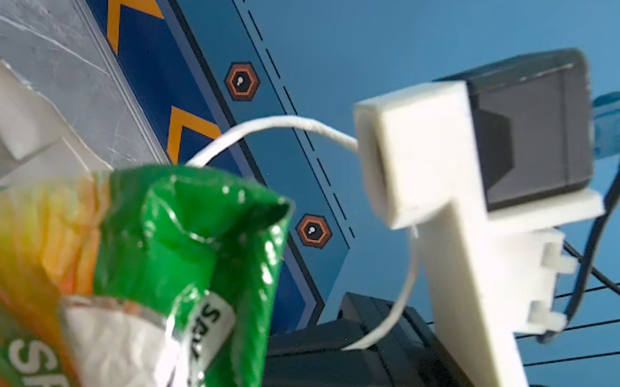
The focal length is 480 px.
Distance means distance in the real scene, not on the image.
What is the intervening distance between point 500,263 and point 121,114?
0.510 m

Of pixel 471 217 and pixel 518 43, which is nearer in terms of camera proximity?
pixel 471 217

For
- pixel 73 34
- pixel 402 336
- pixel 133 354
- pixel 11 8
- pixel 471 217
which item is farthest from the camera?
pixel 73 34

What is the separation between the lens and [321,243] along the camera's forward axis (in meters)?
0.648

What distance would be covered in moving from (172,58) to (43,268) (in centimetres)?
60.3

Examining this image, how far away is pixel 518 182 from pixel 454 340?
4.6 centimetres

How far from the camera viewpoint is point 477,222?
13.3cm

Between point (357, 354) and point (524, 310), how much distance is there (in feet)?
0.148

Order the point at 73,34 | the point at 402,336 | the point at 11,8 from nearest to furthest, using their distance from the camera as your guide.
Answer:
the point at 402,336 → the point at 11,8 → the point at 73,34

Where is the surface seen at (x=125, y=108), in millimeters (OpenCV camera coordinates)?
(-224, -98, 567)

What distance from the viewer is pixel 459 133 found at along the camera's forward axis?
0.425ft

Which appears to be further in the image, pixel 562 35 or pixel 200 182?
pixel 562 35

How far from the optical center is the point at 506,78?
0.130 meters

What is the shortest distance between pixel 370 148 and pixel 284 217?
0.060 m

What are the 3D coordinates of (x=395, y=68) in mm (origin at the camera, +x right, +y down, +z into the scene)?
(77, -116, 561)

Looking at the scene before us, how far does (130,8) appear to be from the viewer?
627 millimetres

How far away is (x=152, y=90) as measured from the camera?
2.144 ft

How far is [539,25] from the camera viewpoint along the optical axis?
1.698ft

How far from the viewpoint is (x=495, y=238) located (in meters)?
0.137

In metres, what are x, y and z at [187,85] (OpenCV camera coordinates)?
(-0.164, -0.133, 0.638)

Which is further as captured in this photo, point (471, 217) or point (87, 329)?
point (471, 217)

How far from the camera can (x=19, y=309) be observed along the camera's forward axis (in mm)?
74
